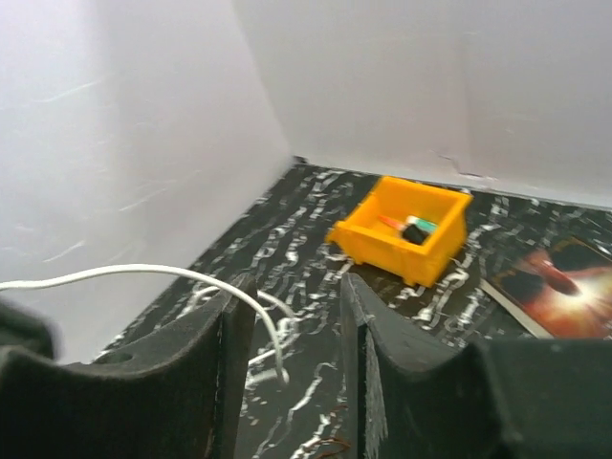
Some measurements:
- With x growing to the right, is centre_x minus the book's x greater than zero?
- No.
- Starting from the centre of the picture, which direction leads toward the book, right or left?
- Right.
